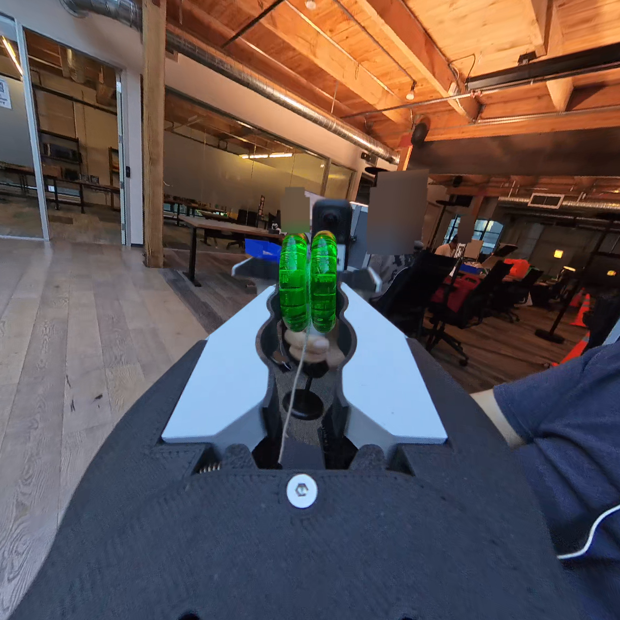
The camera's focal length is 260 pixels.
The estimated distance from the yoyo at <308, 281> to the plank ceiling at <386, 47> is 17 ft.
Straight-line distance, pixel <589, 167> to pixel <281, 98>: 15 ft.
The camera sees the plank ceiling at <386, 47> at a depth of 12 ft.
The z-distance from the camera to pixel <579, 398> is 1 ft.
Looking through the camera, pixel <196, 101> is about 13 ft away.
Pixel <589, 167> appears at a camera distance of 12 ft.
